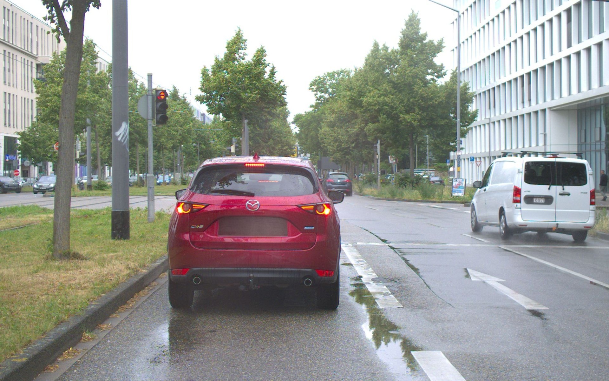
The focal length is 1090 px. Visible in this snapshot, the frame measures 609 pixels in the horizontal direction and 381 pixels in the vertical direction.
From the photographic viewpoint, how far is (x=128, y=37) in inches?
787

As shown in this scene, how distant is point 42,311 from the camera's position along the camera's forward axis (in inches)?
399

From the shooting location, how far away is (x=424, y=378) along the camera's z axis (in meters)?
7.98

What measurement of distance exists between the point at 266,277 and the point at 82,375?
3.19 metres

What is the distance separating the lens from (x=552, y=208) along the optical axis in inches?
892

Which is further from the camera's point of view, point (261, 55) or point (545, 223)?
point (261, 55)

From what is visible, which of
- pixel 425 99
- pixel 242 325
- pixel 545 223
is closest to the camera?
pixel 242 325

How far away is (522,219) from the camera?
23115 mm

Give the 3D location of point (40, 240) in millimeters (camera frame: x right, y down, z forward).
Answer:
(-5009, 1024, 20750)

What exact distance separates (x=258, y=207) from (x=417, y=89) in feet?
193

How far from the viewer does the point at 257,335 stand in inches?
391

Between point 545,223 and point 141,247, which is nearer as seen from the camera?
point 141,247

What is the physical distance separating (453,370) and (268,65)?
2454 inches

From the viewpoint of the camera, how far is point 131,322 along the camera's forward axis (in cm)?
1078

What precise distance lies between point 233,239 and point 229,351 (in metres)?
2.07

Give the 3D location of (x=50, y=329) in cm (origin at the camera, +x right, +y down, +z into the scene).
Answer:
(-209, 117, 901)

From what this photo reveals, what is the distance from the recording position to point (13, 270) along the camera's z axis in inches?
567

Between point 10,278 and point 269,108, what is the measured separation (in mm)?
57462

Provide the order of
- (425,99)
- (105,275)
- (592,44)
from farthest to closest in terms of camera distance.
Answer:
(592,44), (425,99), (105,275)

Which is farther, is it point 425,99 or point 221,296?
point 425,99

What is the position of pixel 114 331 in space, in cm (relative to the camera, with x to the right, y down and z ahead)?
(-175, 133, 1011)

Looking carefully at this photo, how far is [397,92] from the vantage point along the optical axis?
68396mm

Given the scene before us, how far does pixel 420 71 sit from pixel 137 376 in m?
61.7
